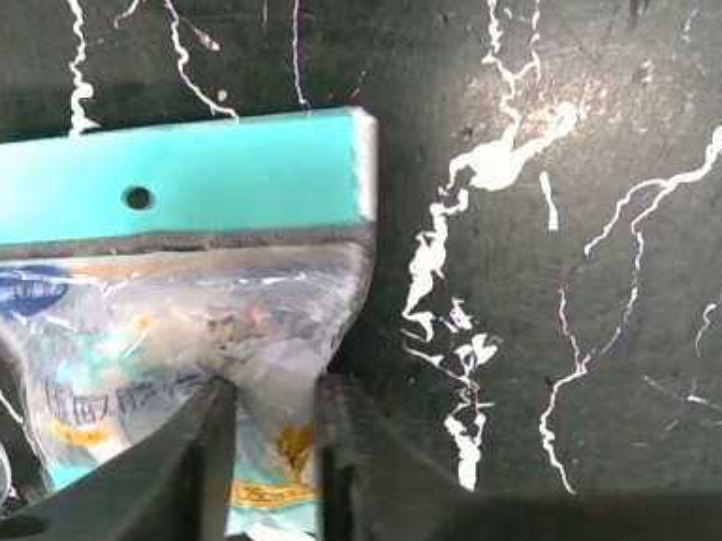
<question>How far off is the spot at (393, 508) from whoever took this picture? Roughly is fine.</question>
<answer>78mm</answer>
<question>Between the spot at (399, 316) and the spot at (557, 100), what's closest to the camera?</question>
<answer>the spot at (557, 100)</answer>
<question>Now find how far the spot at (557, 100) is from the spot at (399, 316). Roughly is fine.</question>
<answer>50mm</answer>
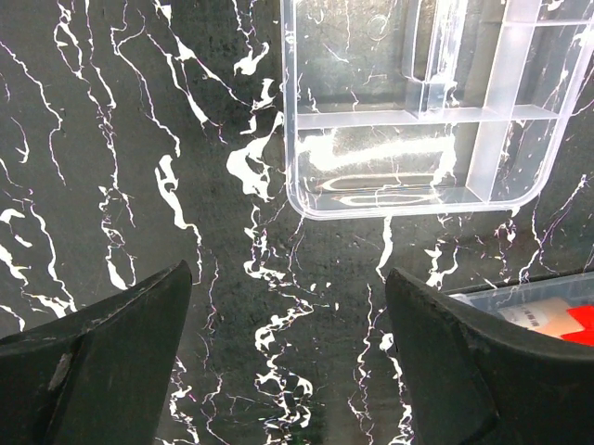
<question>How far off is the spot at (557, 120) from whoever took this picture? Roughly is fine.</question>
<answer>199mm</answer>
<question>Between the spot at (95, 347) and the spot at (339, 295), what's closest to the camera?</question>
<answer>the spot at (95, 347)</answer>
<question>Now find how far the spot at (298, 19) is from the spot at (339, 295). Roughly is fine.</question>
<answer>192mm</answer>
